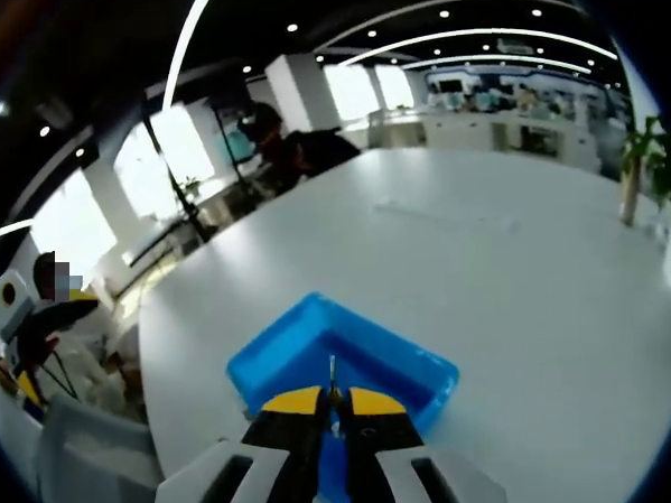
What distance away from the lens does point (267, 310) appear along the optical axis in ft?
1.08

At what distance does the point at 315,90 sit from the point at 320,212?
3699 millimetres

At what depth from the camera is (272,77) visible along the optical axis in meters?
3.12

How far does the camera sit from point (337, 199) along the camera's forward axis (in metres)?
0.63

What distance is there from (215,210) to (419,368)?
3.01 meters

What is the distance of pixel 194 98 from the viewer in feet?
9.42

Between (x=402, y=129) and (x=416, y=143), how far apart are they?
264 mm

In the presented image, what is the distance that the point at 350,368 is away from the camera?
21.3 centimetres

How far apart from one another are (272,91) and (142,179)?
2739mm

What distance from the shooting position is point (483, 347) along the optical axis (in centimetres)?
18.6

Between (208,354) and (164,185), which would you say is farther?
(164,185)

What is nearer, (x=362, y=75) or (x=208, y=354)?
(x=208, y=354)

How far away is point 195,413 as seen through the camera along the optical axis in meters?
0.20

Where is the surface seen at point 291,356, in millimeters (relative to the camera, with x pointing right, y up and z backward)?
(-47, -113, -236)

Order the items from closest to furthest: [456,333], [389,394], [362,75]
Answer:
1. [389,394]
2. [456,333]
3. [362,75]

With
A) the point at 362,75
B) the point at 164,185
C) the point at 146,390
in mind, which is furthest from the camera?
the point at 362,75

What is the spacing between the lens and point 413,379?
0.567ft

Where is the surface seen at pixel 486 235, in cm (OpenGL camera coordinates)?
(24.3, 3.0, -32.7)

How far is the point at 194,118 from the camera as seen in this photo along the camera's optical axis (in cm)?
303.4

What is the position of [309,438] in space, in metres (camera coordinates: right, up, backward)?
(-0.008, -0.059, -0.058)

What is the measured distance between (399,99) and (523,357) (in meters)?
6.23

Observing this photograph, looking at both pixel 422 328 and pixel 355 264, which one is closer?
pixel 422 328

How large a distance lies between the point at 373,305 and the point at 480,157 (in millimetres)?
732
